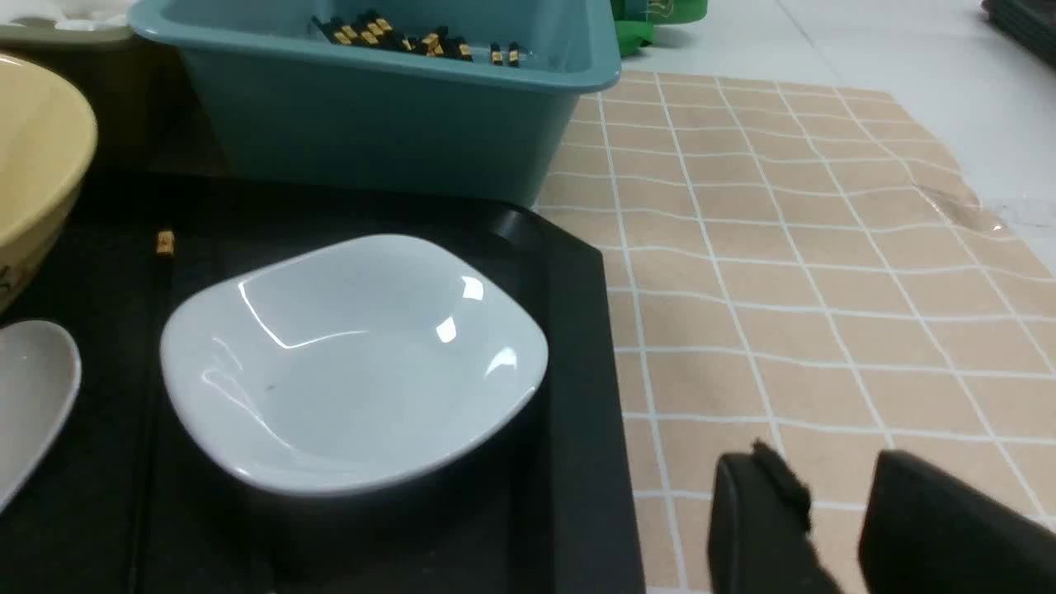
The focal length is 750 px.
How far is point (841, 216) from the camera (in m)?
0.442
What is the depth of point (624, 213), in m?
0.428
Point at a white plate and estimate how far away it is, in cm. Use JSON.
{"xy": [355, 364], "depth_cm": 29.6}
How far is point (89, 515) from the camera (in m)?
0.245
